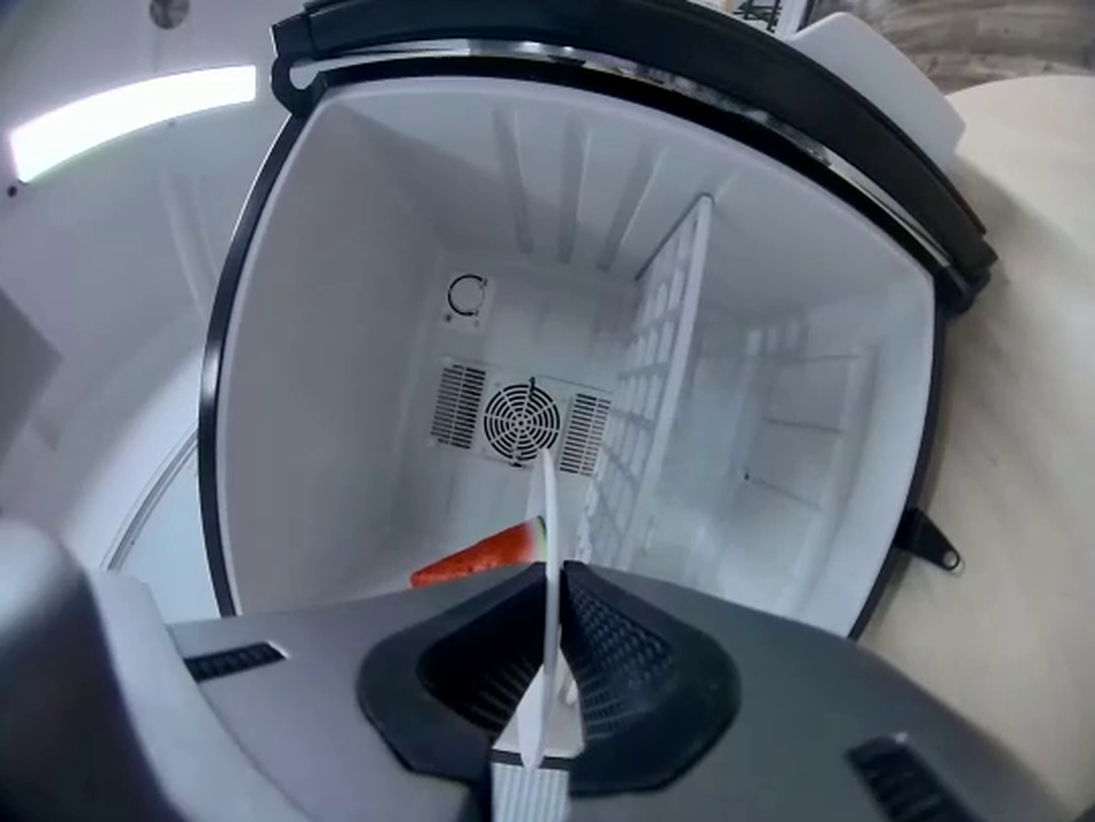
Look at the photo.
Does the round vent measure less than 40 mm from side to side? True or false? False
